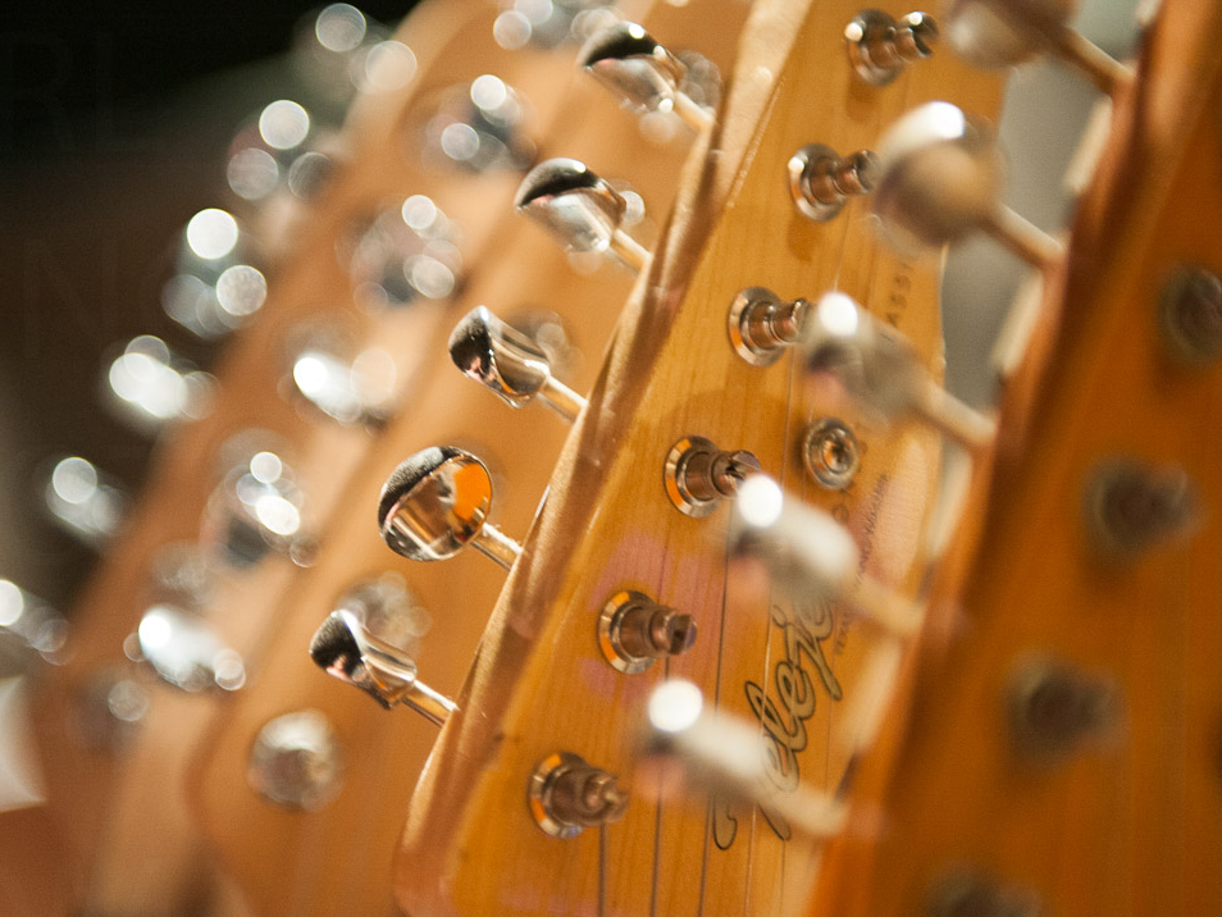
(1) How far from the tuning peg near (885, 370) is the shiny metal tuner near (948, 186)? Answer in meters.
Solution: About 0.02 m, straight-line.
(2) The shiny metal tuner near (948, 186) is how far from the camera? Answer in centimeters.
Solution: About 21 cm.
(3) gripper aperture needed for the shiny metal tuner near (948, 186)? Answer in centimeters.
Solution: Roughly 2 cm.
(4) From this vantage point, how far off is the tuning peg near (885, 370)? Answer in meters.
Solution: Estimated at 0.21 m.
